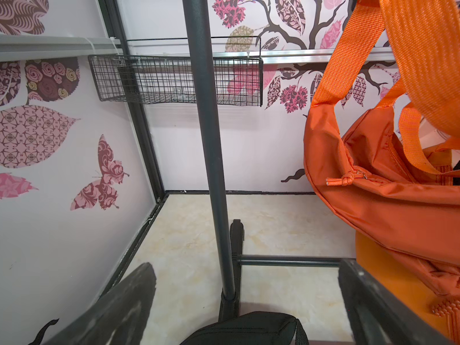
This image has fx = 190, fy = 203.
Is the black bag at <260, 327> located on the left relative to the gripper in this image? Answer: no
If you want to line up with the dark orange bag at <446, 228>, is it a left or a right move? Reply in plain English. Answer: Horizontally, the dark orange bag at <446, 228> is offset from the gripper to the right.
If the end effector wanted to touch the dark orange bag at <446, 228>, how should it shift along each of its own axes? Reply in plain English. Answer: The hand-frame displacement from the fingertips to the dark orange bag at <446, 228> is 8.4 inches to the right, 2.3 inches down and 3.5 inches forward.
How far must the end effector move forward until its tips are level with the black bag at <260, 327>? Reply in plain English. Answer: Counting only the direction the gripper points, the black bag at <260, 327> is ahead of the jaw tips by 4.1 inches.
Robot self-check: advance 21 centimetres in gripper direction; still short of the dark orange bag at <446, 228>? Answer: no
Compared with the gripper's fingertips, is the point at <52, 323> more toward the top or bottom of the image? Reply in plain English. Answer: The point at <52, 323> is closer to the bottom edge than the gripper's fingertips.
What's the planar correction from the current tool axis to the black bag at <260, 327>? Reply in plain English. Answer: To center the black bag at <260, 327> on the tool axis, the gripper moves 1.0 inches to the right and 10.7 inches down.
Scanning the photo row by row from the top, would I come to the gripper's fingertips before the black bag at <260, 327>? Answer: Yes.
